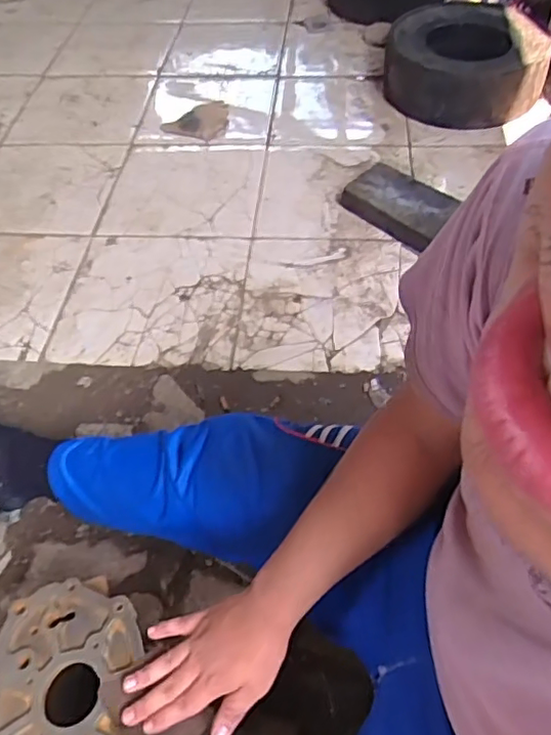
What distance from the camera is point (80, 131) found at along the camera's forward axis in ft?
5.909

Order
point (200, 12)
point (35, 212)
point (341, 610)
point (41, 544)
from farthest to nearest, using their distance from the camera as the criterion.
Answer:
point (200, 12) → point (35, 212) → point (41, 544) → point (341, 610)

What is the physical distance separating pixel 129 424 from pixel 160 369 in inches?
6.16

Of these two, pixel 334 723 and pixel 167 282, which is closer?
pixel 334 723

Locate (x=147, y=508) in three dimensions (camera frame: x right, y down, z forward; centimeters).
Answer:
(-18.5, 20.5, 87.8)

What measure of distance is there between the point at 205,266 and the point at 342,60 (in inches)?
40.90

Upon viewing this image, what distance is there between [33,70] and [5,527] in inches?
66.32

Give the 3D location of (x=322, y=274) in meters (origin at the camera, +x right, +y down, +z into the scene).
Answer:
(0.107, -0.214, 1.363)

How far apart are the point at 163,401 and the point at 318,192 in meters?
0.723

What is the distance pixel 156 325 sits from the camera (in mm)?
1313

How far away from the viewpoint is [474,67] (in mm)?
1611

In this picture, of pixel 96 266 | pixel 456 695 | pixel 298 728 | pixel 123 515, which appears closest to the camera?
pixel 456 695

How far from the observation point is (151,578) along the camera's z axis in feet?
3.209

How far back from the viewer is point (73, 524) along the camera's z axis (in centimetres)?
105.5

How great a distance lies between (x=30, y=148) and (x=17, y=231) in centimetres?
39.1

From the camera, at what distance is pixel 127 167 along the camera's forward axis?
1680 mm

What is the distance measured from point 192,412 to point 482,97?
1.169 m

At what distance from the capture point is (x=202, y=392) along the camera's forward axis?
1.191 meters

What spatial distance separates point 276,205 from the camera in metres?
1.516

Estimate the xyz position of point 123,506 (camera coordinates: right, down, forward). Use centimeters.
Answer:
(-22.7, 20.7, 90.4)

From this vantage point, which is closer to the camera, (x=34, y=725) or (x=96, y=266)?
(x=34, y=725)

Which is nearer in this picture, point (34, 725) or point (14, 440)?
point (34, 725)

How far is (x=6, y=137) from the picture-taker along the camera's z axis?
1.865 meters
